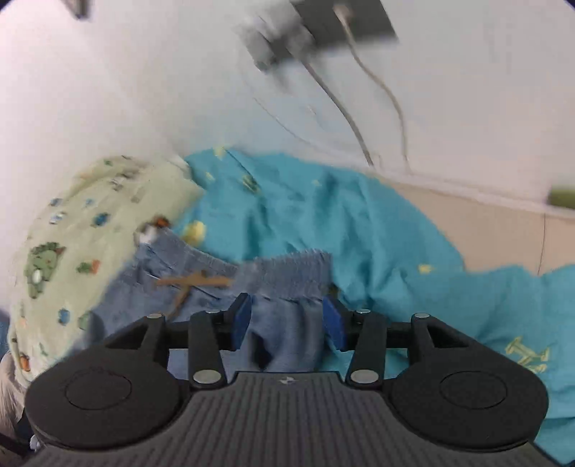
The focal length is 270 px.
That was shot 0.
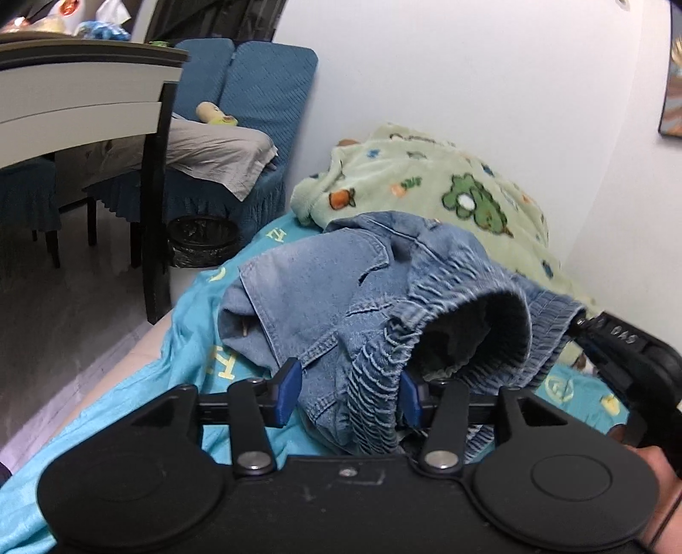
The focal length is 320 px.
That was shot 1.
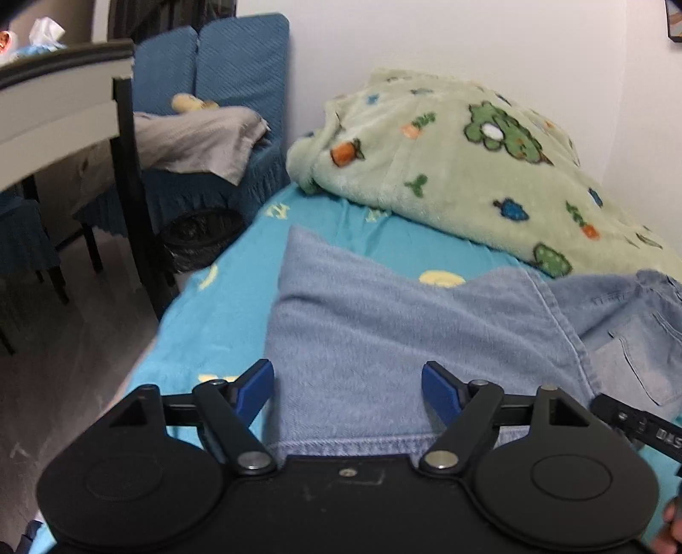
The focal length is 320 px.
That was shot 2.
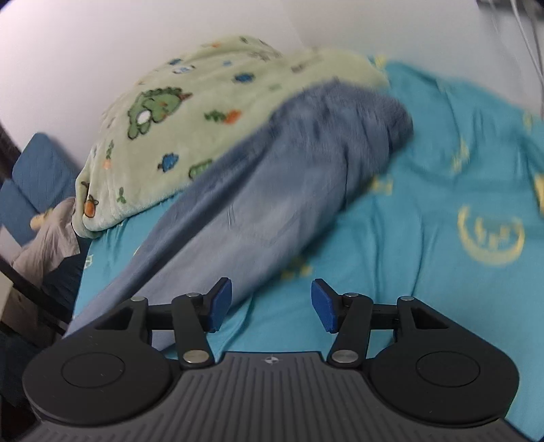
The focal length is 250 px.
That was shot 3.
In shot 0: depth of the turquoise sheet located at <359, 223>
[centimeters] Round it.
23 cm.
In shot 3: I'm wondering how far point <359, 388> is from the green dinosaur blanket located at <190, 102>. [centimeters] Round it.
59 cm.
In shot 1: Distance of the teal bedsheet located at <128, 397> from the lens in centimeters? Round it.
24 cm.
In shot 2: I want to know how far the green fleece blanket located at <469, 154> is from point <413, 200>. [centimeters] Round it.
14 cm.
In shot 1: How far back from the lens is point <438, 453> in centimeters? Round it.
6 cm.
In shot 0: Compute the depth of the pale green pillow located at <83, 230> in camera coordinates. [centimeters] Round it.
55 cm.
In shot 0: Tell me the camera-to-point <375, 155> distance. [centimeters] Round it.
35 cm.
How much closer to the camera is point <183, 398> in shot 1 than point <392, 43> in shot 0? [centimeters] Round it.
12 cm.
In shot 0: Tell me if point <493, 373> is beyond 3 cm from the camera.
Yes.
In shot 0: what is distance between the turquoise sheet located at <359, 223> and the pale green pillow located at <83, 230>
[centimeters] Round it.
68 cm.
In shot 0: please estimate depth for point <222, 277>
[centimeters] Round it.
28 cm.
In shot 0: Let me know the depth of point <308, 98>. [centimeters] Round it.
35 cm.
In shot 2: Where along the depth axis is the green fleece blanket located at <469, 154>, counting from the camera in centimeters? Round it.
46 cm.
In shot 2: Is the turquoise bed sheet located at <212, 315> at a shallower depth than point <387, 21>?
Yes.
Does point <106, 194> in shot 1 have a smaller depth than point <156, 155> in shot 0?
Yes.
